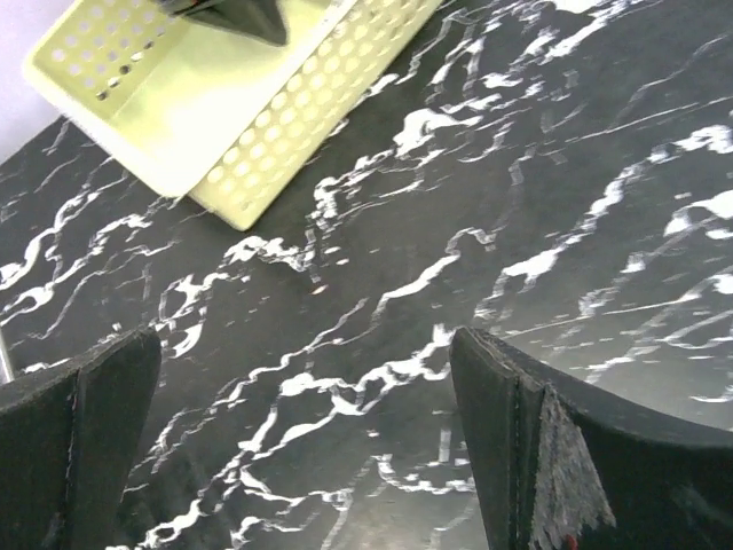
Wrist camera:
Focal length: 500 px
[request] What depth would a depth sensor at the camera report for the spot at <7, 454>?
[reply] 7.2cm
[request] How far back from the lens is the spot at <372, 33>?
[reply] 33.7cm
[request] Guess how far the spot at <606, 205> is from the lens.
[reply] 30.7cm
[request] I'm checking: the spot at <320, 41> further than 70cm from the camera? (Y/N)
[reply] N
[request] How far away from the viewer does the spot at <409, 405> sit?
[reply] 29.6cm
